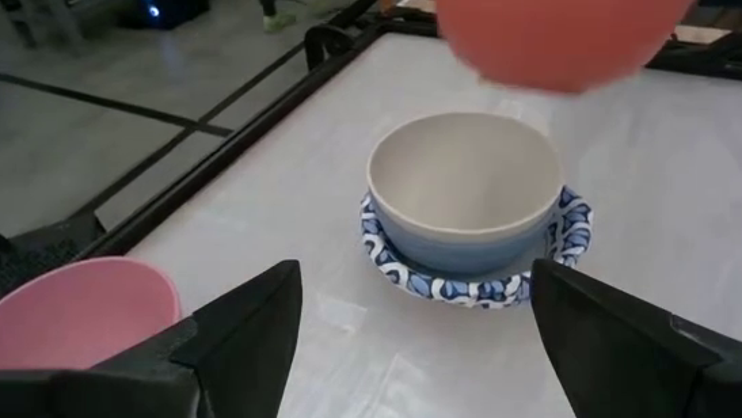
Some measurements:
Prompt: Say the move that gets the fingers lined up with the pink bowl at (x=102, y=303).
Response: 0.221 m to the left / 0.131 m down

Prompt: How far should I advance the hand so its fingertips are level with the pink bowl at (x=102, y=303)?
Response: 0.192 m

